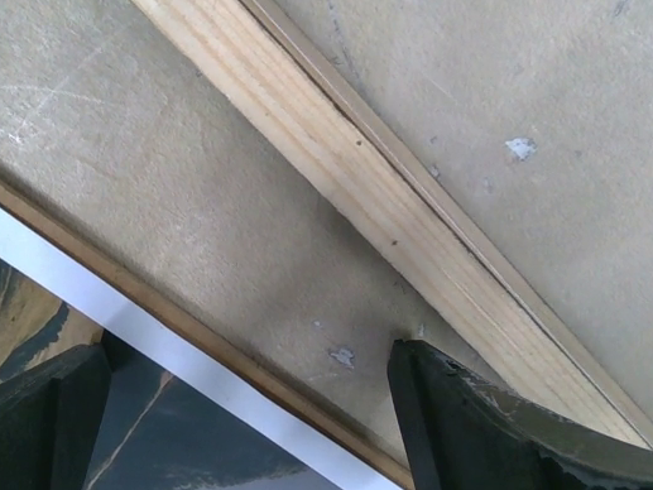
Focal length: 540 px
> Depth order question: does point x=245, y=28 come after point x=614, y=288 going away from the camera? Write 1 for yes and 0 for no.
0
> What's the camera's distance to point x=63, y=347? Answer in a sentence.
The camera's distance to point x=63, y=347 comes out to 0.145 m.
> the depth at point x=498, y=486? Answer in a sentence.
Point x=498, y=486 lies at roughly 0.087 m from the camera.
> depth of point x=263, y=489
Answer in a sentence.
From the lens, point x=263, y=489 is about 0.165 m away.
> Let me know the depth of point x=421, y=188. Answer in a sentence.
The estimated depth of point x=421, y=188 from the camera is 0.120 m.
